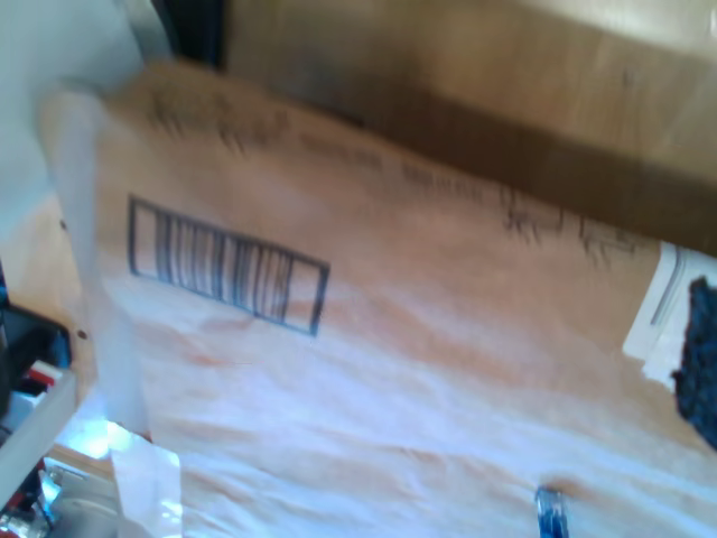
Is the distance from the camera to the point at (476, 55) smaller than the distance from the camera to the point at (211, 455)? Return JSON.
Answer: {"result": true}
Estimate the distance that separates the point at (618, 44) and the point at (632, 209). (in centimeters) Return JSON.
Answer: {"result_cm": 6.8}
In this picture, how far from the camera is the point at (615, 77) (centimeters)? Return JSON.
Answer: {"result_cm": 25.4}
